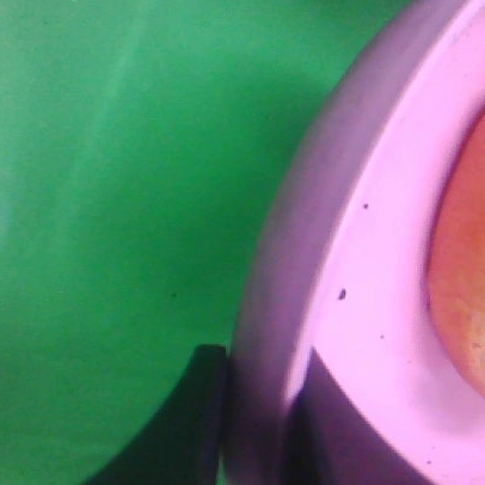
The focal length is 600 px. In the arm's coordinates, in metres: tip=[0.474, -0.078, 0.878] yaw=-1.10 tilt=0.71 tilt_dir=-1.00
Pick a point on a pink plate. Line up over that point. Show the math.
Pink plate: pixel (391, 111)
Spot straight below the gripper: (17, 241)
Error right in the image ≈ 0.006 m
Error up in the image ≈ 0.056 m
Image right, in the arm's axes = (cos(yaw), sin(yaw)) = (cos(-1.10), sin(-1.10)) = (0.454, -0.891)
Image up, in the arm's axes = (-sin(yaw), cos(yaw)) = (0.891, 0.454)
Move = error right * image right + error up * image up = 0.006 * (0.454, -0.891) + 0.056 * (0.891, 0.454) = (0.053, 0.020) m
Target = tip + move = (0.474, -0.078) + (0.053, 0.020) = (0.527, -0.058) m
Distance to move = sqrt(0.053^2 + 0.020^2) = 0.057 m
Lined up to begin with (within 0.02 m)? 0.057 >= 0.02, so no
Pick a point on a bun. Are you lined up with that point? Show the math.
Bun: pixel (476, 235)
Spot straight below the gripper: (17, 241)
Error right in the image ≈ 0.070 m
Error up in the image ≈ 0.021 m
Image right, in the arm's axes = (cos(yaw), sin(yaw)) = (cos(-1.10), sin(-1.10)) = (0.454, -0.891)
Image up, in the arm's axes = (-sin(yaw), cos(yaw)) = (0.891, 0.454)
Move = error right * image right + error up * image up = 0.070 * (0.454, -0.891) + 0.021 * (0.891, 0.454) = (0.050, -0.053) m
Target = tip + move = (0.474, -0.078) + (0.050, -0.053) = (0.524, -0.131) m
Distance to move = sqrt(0.050^2 + (-0.053)^2) = 0.073 m
Lined up (within 0.02 m)? 0.073 >= 0.02, so no
